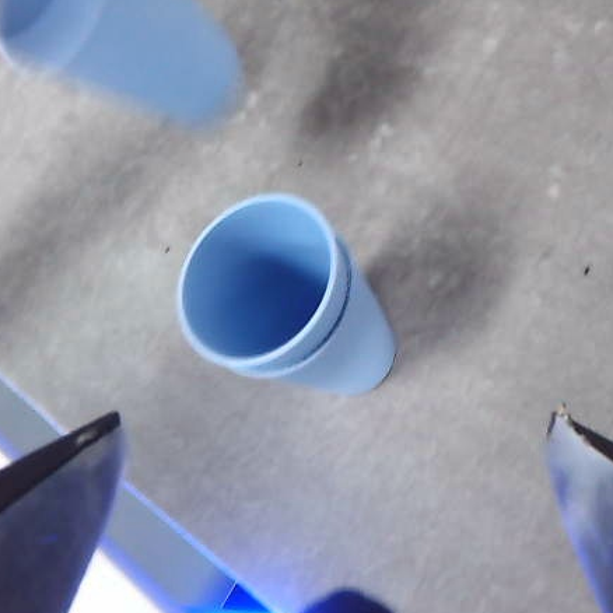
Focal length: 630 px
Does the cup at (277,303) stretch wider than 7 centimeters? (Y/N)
Y
